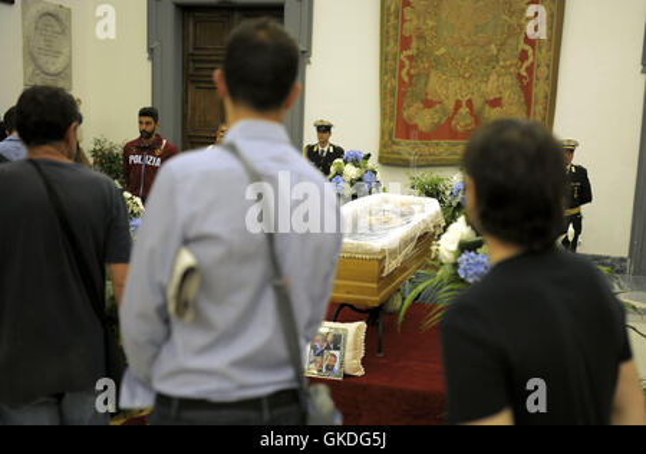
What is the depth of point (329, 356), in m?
3.861
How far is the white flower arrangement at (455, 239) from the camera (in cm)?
277.3
